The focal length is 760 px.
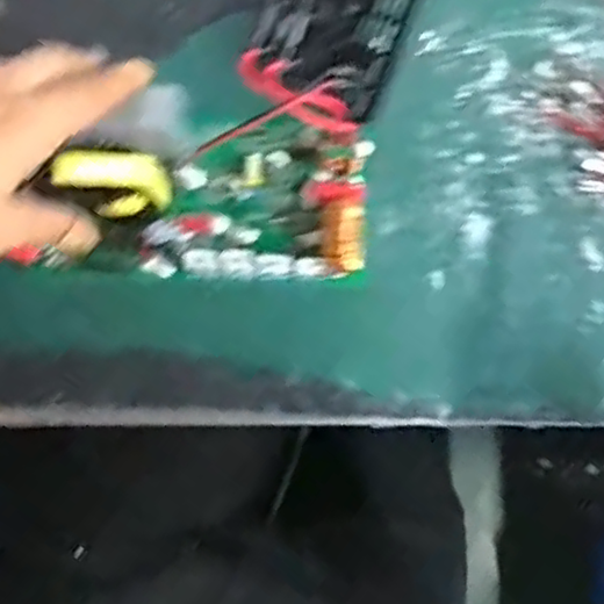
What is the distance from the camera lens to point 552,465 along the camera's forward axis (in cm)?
113.7

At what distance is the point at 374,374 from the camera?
0.41 metres

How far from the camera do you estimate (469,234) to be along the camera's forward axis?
0.42 m

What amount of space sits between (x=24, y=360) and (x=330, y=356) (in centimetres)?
16.8

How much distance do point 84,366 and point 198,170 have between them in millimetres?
125

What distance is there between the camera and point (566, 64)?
1.414 feet

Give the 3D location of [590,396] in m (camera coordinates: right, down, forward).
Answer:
(0.151, 0.049, 0.402)

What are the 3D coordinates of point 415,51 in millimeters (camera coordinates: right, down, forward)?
(67, -147, 435)

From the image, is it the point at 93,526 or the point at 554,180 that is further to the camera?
the point at 93,526

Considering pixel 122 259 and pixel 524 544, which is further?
pixel 524 544

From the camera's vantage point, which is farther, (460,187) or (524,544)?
(524,544)

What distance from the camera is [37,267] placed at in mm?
427

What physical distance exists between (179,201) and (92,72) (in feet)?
0.31

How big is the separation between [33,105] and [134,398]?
0.17 m

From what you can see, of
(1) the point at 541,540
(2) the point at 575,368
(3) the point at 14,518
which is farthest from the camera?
(1) the point at 541,540

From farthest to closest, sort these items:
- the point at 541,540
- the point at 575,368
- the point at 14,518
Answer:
the point at 541,540, the point at 14,518, the point at 575,368

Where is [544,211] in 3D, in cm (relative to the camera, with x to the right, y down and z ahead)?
(13.5, -5.0, 41.8)

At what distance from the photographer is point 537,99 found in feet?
1.40

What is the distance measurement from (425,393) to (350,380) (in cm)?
4.1

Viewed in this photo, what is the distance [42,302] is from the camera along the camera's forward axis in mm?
427

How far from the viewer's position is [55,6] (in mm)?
460

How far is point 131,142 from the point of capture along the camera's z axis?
1.270 feet
